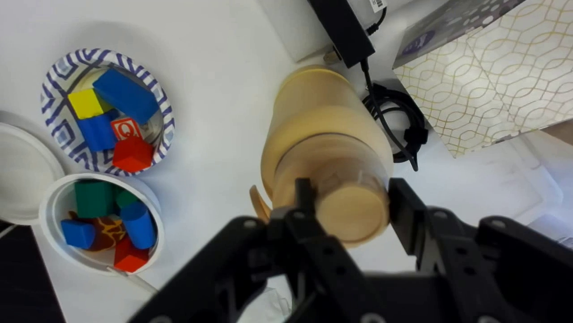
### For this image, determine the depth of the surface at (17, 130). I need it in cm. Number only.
41.2

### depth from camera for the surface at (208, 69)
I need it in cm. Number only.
38.9

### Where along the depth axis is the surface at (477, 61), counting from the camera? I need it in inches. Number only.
9.9

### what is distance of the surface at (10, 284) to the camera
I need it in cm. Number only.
140.4

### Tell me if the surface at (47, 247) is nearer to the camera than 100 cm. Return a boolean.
true

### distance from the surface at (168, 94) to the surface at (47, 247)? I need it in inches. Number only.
12.8

